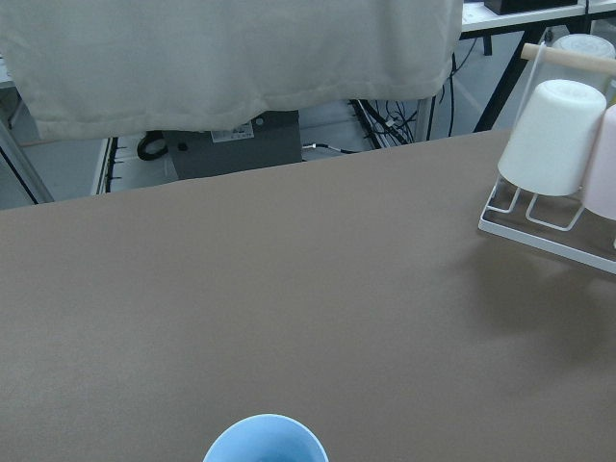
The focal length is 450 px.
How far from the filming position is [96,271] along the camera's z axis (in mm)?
479

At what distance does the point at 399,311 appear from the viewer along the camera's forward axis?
42.2 cm

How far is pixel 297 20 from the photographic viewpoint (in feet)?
3.365

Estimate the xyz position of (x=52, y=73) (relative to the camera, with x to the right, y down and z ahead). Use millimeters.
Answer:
(-572, -358, 997)

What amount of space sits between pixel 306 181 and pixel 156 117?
2.318ft

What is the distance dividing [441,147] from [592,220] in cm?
19.8

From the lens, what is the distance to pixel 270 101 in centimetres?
115.6

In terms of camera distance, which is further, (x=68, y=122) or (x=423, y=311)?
(x=68, y=122)

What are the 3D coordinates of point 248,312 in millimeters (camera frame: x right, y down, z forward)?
(-57, 76, 431)

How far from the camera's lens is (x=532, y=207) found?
1.652ft

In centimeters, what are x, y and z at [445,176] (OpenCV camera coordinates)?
(16.9, -7.0, 55.3)

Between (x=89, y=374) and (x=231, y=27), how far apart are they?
2.785ft

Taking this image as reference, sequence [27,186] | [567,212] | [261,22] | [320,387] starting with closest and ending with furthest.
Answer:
[320,387] → [567,212] → [261,22] → [27,186]

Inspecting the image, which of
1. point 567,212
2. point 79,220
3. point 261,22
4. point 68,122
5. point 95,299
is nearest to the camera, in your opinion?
point 95,299

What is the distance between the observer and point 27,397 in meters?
0.384

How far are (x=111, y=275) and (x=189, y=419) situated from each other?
0.623ft

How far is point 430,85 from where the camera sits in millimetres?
1147

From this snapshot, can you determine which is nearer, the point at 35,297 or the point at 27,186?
the point at 35,297

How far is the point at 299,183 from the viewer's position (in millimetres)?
560

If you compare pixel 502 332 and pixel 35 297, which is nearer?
pixel 502 332

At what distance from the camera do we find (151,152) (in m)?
1.832

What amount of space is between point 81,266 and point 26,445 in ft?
0.618

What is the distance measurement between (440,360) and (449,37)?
3.108 ft
